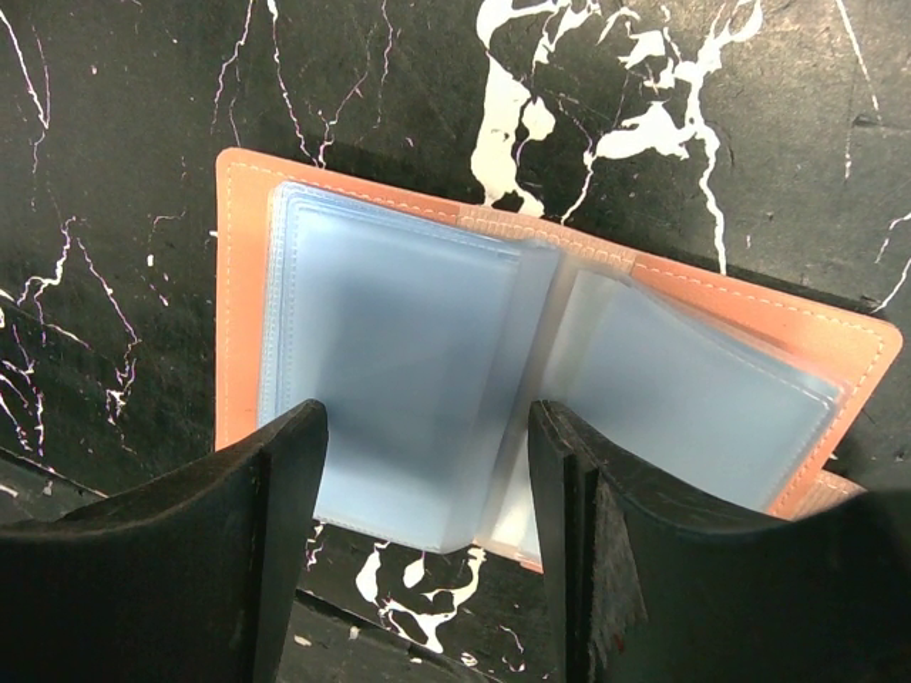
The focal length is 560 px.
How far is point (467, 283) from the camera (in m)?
0.127
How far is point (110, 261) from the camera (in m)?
0.175
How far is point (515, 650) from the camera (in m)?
0.196
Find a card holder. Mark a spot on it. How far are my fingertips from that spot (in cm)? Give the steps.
Where the fingertips would meet: at (425, 410), depth ≈ 14.9 cm
Card holder: at (424, 327), depth ≈ 13.4 cm
Ahead = object depth - fingertip depth = 13.4 - 14.9 = -1.5 cm
Right of the fingertips ≈ 0.1 cm
Down from the fingertips ≈ -2.1 cm
Distance = √(ahead² + right² + down²) = √((-1.5)² + 0.1² + (-2.1)²) = 2.6 cm
